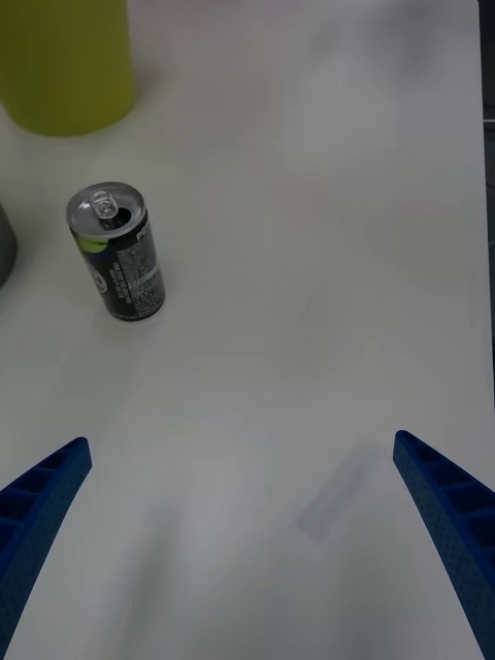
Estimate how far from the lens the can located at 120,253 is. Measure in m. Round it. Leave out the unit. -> 0.27
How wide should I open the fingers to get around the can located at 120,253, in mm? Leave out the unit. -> 49
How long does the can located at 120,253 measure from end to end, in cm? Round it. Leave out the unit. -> 11
